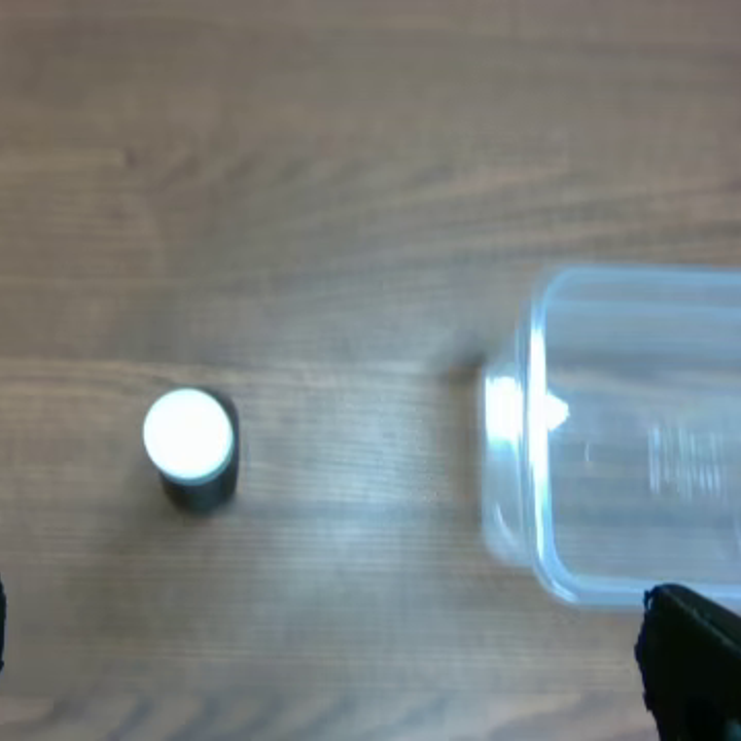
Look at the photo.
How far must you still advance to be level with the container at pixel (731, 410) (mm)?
245 millimetres.
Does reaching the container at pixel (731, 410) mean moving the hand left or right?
Right.
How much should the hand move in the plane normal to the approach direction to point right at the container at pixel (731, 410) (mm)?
Right: 225 millimetres; down: 106 millimetres.
